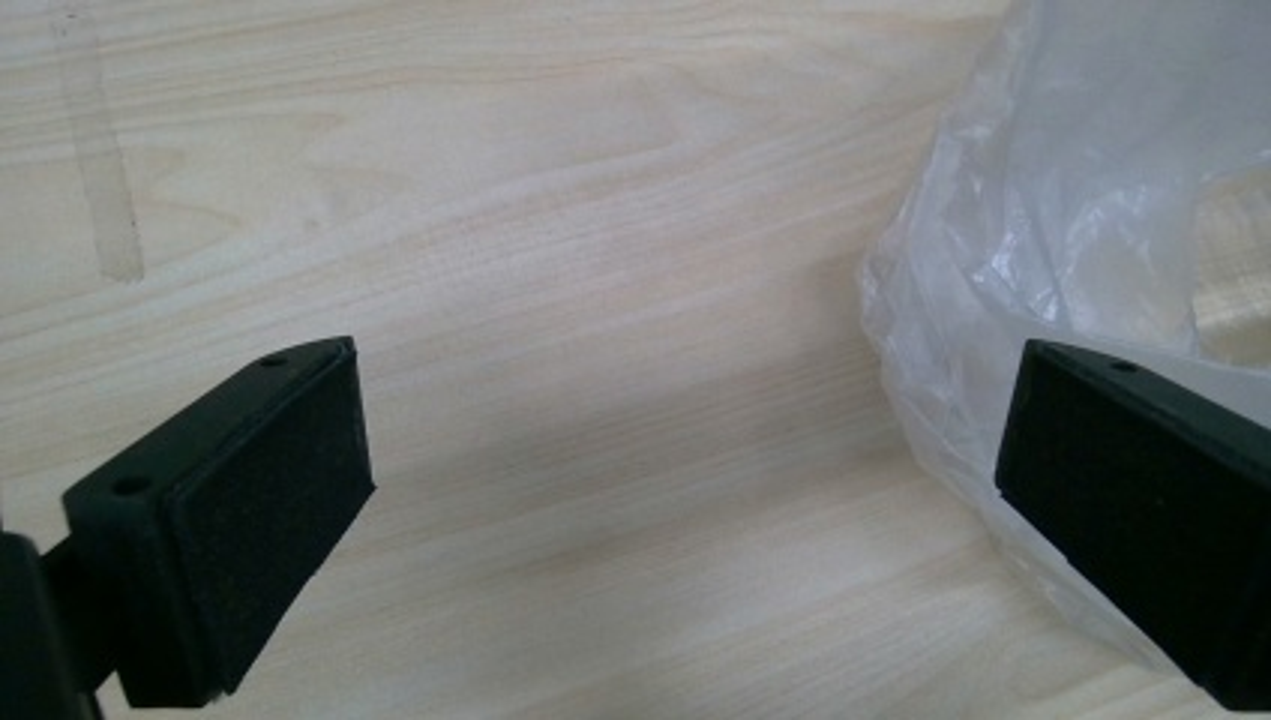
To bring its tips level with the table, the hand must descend 0.049 meters.
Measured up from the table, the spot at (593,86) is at 0.000 meters.
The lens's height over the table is 0.160 meters.
